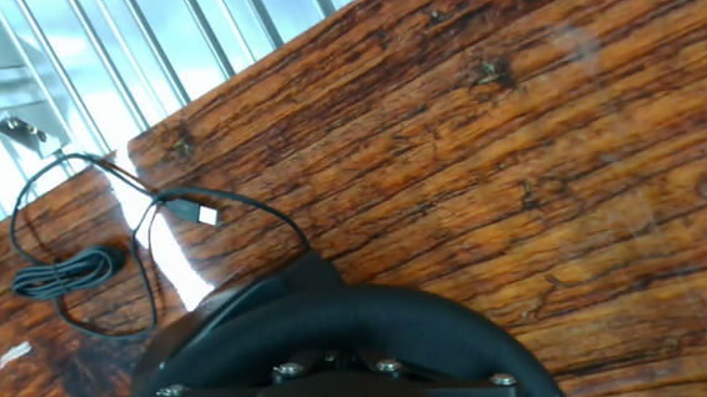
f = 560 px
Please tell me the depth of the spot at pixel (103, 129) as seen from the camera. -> 41.4 cm from the camera.
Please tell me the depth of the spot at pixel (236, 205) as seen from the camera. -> 40.2 cm from the camera.
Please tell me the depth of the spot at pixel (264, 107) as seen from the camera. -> 37.5 cm from the camera.
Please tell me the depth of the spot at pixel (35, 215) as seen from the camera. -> 45.3 cm from the camera.
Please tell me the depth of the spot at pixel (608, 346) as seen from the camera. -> 36.0 cm from the camera.
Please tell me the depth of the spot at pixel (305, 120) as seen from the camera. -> 37.0 cm from the camera.
